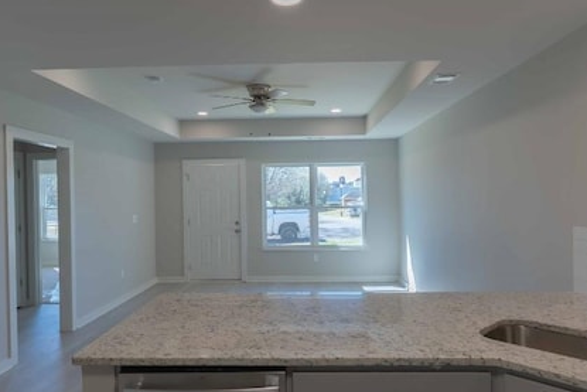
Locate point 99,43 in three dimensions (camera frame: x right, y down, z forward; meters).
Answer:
(-1.13, -0.89, 2.47)

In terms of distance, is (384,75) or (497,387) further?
(384,75)

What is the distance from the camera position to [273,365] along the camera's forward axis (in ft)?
4.70

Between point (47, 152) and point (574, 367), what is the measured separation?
617 cm

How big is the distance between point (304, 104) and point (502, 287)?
263 centimetres

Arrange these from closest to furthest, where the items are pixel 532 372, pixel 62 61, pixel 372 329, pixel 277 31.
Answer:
pixel 532 372 < pixel 372 329 < pixel 277 31 < pixel 62 61

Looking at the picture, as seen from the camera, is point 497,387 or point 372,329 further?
point 372,329

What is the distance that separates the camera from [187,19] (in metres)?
2.16

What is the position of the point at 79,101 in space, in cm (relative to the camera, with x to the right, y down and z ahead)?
(-197, -88, 390)

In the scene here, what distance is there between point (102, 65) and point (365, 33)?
5.85 ft

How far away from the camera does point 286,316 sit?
190cm

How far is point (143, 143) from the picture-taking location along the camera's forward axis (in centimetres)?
658

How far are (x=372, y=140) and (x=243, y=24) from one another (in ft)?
16.1

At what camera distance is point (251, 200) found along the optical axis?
23.0 feet

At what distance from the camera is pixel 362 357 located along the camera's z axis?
4.63 ft

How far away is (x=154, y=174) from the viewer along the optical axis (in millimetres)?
7052

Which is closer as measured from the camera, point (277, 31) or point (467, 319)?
point (467, 319)

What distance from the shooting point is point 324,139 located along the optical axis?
6638mm

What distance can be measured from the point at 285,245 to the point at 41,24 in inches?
207

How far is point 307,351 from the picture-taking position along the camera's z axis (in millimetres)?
1458

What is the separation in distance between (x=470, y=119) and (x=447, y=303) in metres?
2.34

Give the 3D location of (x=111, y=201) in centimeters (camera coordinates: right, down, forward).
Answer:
(-237, 7, 548)

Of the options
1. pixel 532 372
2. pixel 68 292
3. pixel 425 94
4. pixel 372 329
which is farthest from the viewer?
pixel 68 292
